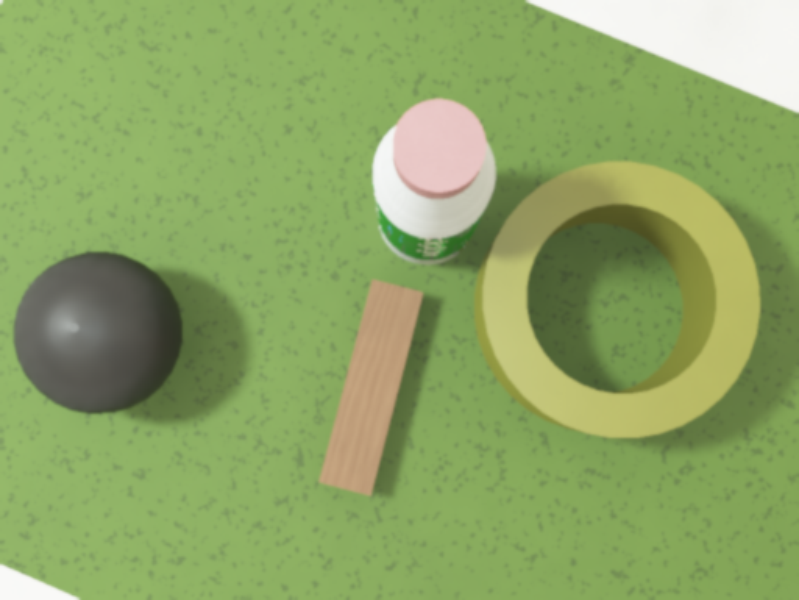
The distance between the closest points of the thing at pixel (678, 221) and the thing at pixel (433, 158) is 0.009 m.
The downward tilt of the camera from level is 85 deg.
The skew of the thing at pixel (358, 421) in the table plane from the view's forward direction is 13 deg.
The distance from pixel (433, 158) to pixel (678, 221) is 0.132 m.
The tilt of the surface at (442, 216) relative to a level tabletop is 71 deg.
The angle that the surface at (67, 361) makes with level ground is 23 deg.
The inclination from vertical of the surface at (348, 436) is 90 deg.
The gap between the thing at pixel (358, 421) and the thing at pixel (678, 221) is 0.023 m.
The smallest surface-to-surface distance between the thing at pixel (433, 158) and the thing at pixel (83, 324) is 0.091 m.
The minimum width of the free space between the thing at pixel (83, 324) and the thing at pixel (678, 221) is 0.123 m.
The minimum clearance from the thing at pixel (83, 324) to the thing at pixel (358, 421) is 0.070 m.
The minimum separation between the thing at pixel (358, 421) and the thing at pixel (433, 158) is 0.013 m.
